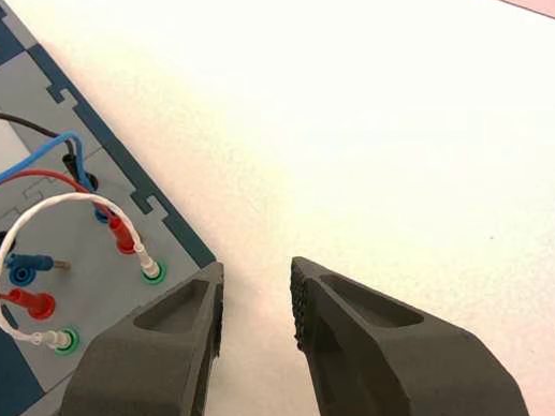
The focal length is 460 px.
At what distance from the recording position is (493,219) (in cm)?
27.9

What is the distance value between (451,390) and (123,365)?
52 mm

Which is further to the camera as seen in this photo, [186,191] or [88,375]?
[186,191]

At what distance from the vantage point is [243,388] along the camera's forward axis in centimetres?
23.9

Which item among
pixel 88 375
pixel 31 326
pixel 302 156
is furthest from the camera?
pixel 302 156

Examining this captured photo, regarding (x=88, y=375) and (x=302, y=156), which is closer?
(x=88, y=375)

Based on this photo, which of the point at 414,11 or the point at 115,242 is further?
the point at 414,11

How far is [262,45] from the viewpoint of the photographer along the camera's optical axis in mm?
319

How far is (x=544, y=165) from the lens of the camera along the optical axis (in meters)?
0.293

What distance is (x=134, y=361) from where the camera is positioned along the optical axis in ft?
0.242

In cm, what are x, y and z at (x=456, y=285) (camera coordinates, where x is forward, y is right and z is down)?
(26.4, 9.8, 4.3)

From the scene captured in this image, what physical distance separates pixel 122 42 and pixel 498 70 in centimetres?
26.1

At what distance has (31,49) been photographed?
0.292 metres

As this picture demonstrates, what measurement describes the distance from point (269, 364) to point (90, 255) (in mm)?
114

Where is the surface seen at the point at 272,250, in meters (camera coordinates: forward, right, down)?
(0.266, -0.004, 0.024)

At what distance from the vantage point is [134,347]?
3.08 inches

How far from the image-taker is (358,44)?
0.323 metres

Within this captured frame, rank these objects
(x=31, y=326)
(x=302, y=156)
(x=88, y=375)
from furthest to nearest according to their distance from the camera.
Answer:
(x=302, y=156) > (x=31, y=326) > (x=88, y=375)

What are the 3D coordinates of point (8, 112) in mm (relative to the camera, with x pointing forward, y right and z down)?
(275, -173, -62)

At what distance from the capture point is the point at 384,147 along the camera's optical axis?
294 millimetres

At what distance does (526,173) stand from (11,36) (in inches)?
13.73

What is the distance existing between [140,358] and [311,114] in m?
0.246

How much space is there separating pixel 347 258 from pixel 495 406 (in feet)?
0.628
